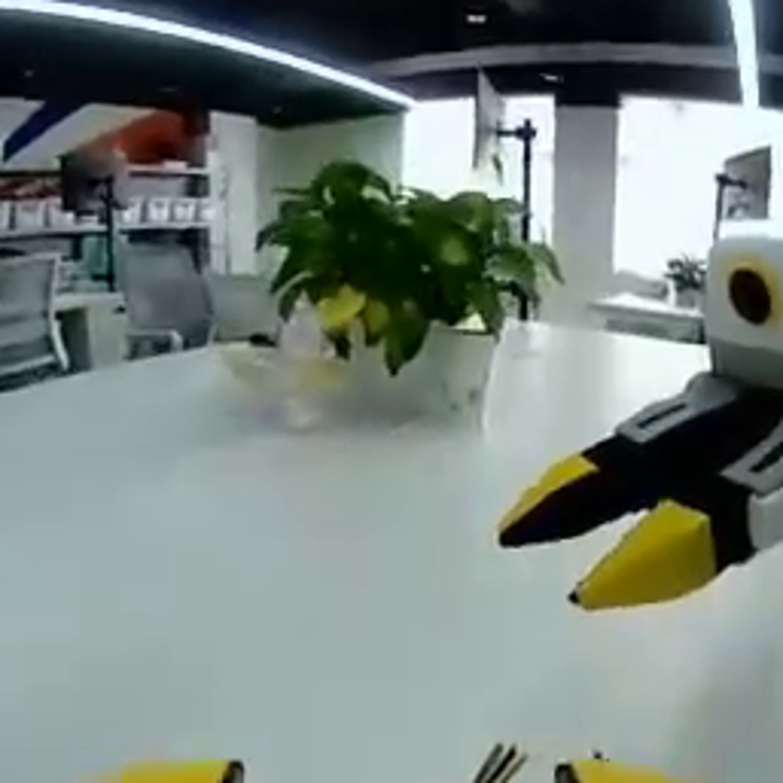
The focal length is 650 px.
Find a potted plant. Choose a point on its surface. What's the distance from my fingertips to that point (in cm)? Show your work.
Where the fingertips would meet: pixel (392, 719), depth ≈ 12.4 cm
Potted plant: pixel (409, 275), depth ≈ 74.2 cm
Ahead = object depth - fingertip depth = 74.2 - 12.4 = 61.8 cm
Right of the fingertips ≈ 0.8 cm
Down from the fingertips ≈ -28.2 cm
Distance = sqrt(ahead^2 + right^2 + down^2) = sqrt(61.8^2 + 0.8^2 + (-28.2)^2) = 67.9 cm
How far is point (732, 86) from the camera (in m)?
4.418
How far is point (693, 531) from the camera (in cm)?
20.6
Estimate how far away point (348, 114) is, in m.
6.271
